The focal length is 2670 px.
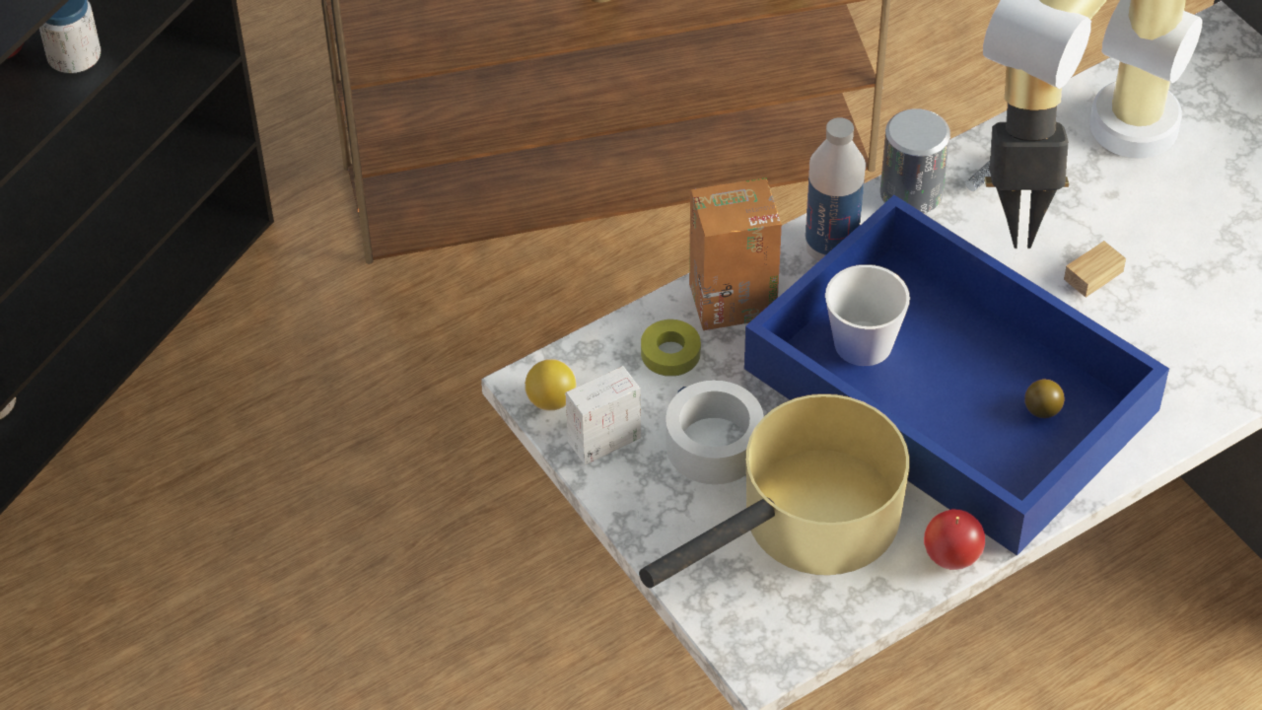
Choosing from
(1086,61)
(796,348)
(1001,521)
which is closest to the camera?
(1001,521)

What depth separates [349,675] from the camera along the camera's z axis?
3.755m

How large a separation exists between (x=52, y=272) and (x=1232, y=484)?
175.9 cm

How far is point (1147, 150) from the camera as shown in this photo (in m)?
3.162

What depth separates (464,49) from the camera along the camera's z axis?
3981mm

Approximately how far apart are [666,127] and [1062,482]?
1.728m

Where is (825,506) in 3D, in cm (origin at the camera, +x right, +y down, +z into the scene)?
(20.8, 16.2, 285.7)

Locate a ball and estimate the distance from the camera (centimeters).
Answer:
(1044,398), 289.9 centimeters

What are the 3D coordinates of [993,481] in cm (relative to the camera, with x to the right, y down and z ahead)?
(37.9, 13.2, 278.8)

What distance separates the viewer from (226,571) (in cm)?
386.9

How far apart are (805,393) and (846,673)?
928 mm

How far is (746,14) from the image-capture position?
402.3 centimetres

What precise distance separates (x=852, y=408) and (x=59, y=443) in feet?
5.243

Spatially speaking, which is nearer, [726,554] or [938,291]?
[726,554]

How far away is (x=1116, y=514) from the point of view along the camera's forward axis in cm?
391.7

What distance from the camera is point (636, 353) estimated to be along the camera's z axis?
299.7cm

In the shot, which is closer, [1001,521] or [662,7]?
[1001,521]

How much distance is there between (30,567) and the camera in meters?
3.876
